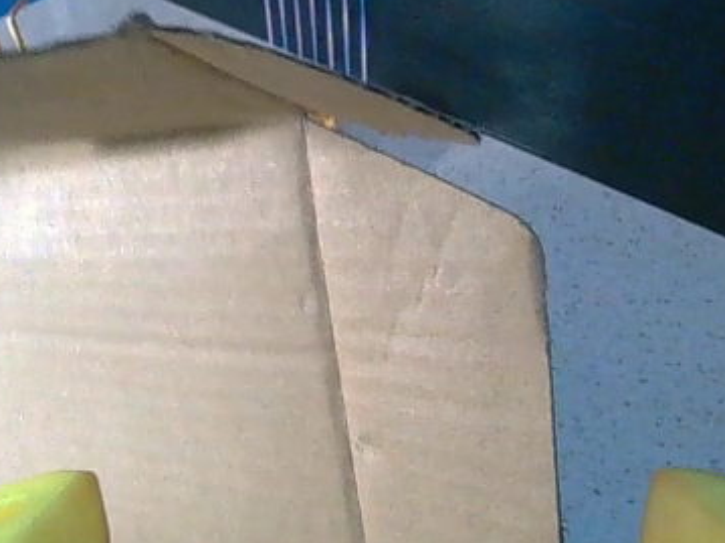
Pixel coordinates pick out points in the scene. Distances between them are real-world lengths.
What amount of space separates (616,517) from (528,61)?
0.294m

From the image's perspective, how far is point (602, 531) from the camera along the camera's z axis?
14.51 inches

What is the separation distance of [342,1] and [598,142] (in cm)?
23.0

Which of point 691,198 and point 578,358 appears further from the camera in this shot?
point 691,198

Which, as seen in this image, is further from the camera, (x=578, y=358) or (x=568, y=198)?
(x=568, y=198)

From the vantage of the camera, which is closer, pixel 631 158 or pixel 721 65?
pixel 721 65

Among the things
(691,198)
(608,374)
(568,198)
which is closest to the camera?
(608,374)

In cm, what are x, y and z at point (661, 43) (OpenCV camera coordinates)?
(17.3, -13.2, 45.0)

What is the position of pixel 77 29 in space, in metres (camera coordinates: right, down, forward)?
(-0.270, -0.229, 0.732)

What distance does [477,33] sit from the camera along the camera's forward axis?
0.535m

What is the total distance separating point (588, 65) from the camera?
0.491 m

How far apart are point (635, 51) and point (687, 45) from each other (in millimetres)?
33

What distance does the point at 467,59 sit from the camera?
55.5 cm

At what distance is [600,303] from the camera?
463 mm

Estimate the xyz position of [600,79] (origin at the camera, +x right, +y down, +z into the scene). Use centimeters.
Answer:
(15.0, -12.1, 49.1)

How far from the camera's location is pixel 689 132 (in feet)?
1.543

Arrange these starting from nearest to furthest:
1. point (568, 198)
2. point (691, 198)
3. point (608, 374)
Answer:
point (608, 374) → point (691, 198) → point (568, 198)

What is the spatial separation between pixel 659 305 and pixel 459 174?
0.165 m

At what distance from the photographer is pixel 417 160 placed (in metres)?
0.565

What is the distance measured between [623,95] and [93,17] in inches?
20.39

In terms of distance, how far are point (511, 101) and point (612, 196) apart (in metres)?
0.096

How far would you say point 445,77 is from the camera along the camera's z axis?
579 millimetres

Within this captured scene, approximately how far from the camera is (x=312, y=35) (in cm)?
65.1
